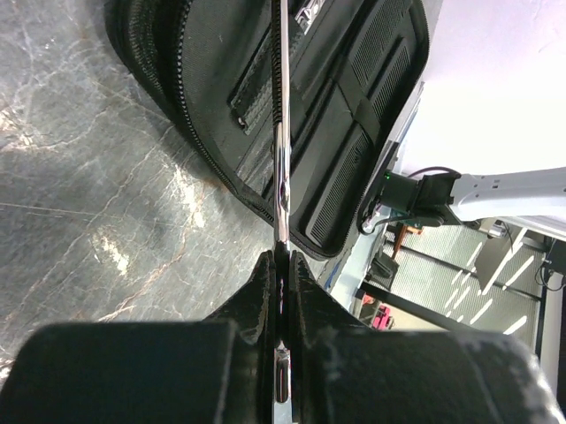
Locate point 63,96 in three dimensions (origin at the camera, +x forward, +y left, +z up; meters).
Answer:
(0.089, 0.059, 0.030)

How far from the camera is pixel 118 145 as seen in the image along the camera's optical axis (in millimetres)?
111

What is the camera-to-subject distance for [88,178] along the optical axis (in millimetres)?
105

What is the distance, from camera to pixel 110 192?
11.4 centimetres

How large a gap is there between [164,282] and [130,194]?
53 mm

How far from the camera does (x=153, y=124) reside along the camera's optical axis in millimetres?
120

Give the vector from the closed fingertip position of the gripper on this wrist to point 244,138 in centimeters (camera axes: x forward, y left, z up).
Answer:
(1.4, 1.9, 5.4)

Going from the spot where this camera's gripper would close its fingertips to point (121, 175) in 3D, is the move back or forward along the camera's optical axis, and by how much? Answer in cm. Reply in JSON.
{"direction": "back", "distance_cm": 3.4}

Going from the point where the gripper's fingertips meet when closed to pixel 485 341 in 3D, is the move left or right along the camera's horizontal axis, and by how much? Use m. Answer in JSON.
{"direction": "right", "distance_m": 0.020}

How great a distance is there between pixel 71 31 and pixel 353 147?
0.190 meters

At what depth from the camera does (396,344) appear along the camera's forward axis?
1.26 inches

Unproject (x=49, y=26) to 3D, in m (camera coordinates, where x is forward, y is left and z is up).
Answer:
(0.081, 0.056, 0.044)

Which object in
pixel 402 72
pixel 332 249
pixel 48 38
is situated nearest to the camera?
pixel 48 38

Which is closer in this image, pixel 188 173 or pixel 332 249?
pixel 188 173

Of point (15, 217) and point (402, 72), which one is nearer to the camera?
point (15, 217)

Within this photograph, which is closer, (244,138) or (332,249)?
(244,138)

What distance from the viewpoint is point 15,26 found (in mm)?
76

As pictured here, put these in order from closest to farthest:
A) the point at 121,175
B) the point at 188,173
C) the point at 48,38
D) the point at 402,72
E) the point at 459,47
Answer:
the point at 48,38 → the point at 121,175 → the point at 188,173 → the point at 402,72 → the point at 459,47

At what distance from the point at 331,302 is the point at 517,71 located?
2.604ft

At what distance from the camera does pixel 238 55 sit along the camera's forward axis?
135 mm

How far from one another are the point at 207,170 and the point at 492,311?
14.522 feet

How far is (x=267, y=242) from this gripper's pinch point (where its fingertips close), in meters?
0.110

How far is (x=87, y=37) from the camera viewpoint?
0.294ft

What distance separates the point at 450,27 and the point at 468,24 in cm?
3.1

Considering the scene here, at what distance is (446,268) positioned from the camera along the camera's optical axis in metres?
4.173

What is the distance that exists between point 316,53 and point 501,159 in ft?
2.608

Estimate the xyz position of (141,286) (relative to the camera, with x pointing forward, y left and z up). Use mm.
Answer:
(145, 62, -31)
